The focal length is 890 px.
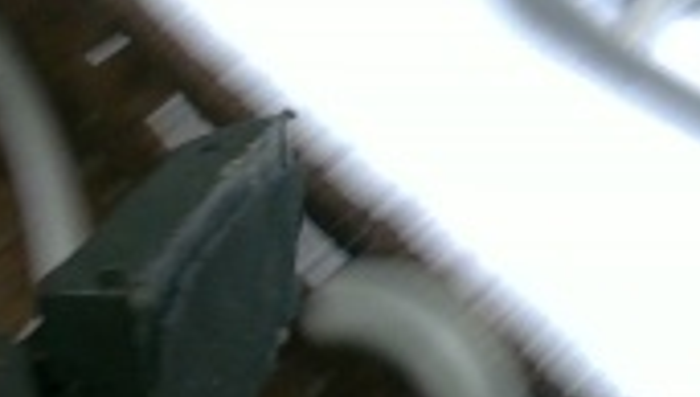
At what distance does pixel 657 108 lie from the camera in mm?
336

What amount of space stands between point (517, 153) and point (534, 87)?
0.034 meters

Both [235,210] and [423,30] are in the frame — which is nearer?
[235,210]

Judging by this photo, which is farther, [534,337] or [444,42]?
[444,42]

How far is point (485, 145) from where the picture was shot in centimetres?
32.6

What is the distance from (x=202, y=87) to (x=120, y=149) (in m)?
0.089

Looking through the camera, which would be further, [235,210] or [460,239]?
[460,239]

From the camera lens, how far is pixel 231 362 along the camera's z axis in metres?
0.085

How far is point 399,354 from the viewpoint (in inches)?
6.16

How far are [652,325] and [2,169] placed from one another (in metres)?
0.216

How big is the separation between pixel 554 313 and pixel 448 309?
0.461 feet

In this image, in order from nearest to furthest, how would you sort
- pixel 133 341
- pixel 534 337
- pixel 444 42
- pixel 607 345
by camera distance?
pixel 133 341 < pixel 534 337 < pixel 607 345 < pixel 444 42

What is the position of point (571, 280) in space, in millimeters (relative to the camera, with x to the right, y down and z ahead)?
(75, 28, 294)

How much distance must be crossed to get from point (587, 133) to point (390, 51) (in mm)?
84

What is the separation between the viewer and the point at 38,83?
294mm

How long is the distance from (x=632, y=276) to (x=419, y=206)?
0.254ft

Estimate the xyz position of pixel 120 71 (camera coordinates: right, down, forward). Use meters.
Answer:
(-0.055, -0.032, 0.230)

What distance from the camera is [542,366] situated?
0.152 metres

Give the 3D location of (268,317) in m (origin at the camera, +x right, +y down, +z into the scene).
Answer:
(-0.008, 0.012, 0.094)

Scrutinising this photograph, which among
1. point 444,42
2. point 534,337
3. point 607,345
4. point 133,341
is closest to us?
point 133,341

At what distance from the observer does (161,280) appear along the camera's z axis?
0.072 m

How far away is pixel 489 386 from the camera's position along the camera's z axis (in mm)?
149

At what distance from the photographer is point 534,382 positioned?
0.501 feet
